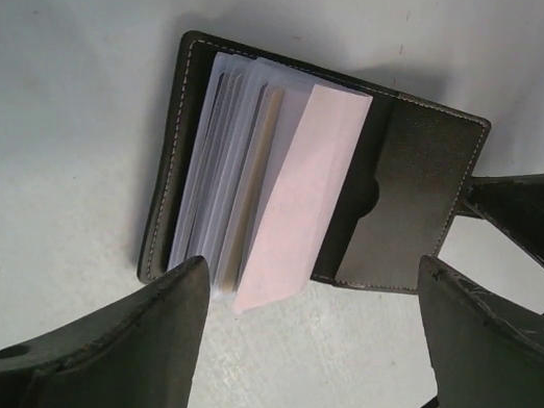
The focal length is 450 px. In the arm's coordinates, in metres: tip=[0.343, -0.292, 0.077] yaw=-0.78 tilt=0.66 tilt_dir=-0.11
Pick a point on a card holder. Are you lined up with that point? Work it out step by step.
Card holder: pixel (420, 142)
Spot straight below the gripper: (269, 224)
Offset right in the picture ≈ 0.089 m
Offset up in the picture ≈ 0.012 m
Picture right, in the arm's axes = (cos(yaw), sin(yaw)) = (cos(-0.78), sin(-0.78)) = (0.711, -0.703)
Picture up, in the arm's axes = (-sin(yaw), cos(yaw)) = (0.703, 0.711)
Move = offset right * picture right + offset up * picture up = 0.089 * (0.711, -0.703) + 0.012 * (0.703, 0.711) = (0.072, -0.054) m
Goal = tip + move = (0.343, -0.292) + (0.072, -0.054) = (0.415, -0.346) m
Distance to move = sqrt(0.072^2 + (-0.054)^2) = 0.090 m
Lined up (within 0.02 m)? 0.090 >= 0.02, so no
